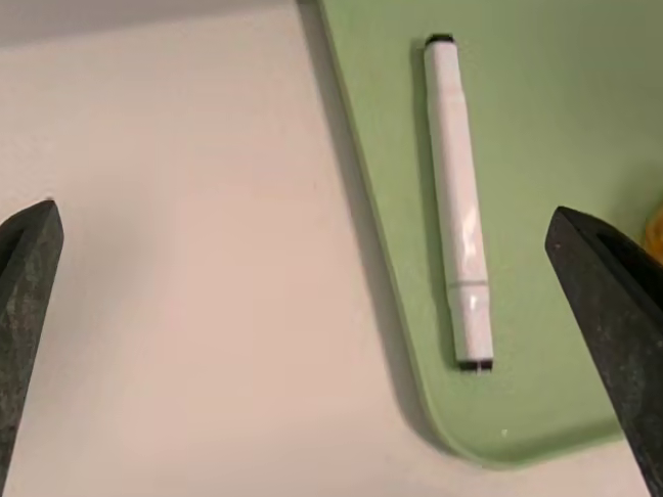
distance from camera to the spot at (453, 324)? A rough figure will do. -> 29 centimeters.
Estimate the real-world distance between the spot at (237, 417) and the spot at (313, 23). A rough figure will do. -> 19 centimeters.
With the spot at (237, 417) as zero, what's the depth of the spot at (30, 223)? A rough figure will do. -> -16 centimeters.
